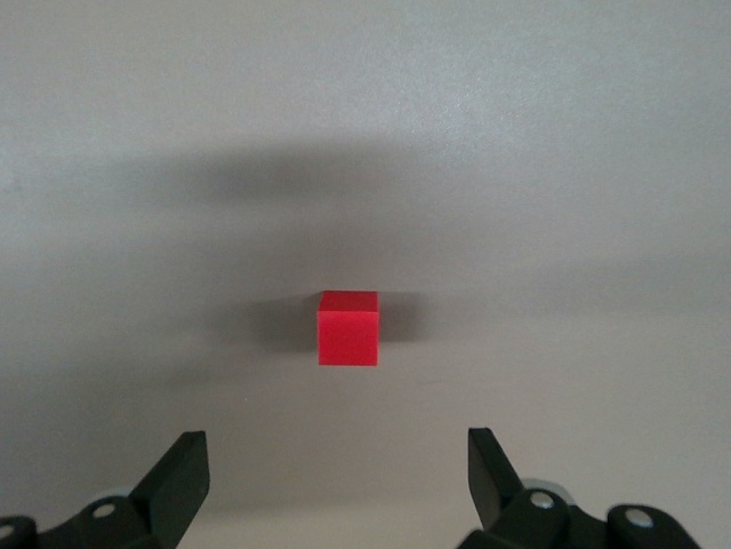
the surface at (471,289) → the surface at (546,352) length = 7 cm
farther of the surface at (302,375) and the surface at (484,470) = the surface at (302,375)
the surface at (546,352) depth = 30 cm
the surface at (254,359) / the surface at (484,470) distance = 20 cm
depth at the surface at (208,227) = 27 cm
